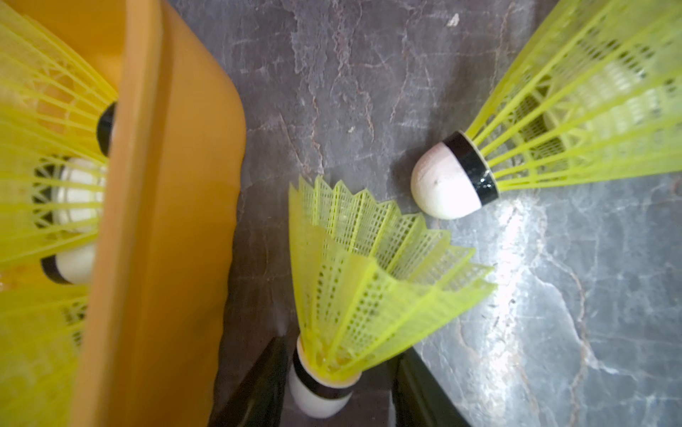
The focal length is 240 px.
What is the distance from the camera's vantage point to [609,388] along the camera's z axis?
3.52 inches

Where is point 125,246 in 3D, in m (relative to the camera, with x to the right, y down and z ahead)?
(-0.046, 0.007, 0.052)

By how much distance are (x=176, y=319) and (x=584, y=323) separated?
14.6 cm

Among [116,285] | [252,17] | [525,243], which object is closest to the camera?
[116,285]

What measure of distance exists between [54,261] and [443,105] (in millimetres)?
173

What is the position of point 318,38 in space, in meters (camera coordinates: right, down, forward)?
(-0.009, -0.079, 0.117)

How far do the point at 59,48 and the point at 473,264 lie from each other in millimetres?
190

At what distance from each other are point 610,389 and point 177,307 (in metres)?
0.16

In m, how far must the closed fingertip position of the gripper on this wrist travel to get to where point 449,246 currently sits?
0.06

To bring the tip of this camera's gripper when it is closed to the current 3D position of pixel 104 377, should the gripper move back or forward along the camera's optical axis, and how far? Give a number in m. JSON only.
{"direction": "back", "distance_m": 0.044}

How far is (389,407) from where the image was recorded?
10.2 cm

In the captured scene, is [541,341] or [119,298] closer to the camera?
[119,298]

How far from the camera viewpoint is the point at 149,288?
61mm

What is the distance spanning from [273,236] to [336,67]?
81 mm

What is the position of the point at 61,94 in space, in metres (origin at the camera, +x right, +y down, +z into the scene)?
(-0.109, -0.044, 0.094)

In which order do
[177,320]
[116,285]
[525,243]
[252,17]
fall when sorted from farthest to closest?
[252,17] > [525,243] > [177,320] > [116,285]

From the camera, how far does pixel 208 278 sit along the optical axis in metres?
0.09

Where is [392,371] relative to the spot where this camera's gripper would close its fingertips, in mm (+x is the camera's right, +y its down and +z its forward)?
(23, 14, 8)

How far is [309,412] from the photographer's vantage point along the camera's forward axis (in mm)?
83

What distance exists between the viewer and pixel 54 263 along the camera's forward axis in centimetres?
9.7

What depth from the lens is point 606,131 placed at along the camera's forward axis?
6.5 centimetres

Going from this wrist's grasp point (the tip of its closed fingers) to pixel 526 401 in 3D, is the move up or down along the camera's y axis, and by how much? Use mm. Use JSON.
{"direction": "down", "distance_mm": 19}

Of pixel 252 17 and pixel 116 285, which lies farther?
pixel 252 17

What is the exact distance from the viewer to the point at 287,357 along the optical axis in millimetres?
99

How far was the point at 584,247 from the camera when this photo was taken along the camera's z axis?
0.306 ft

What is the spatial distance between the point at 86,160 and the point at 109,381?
0.246 feet
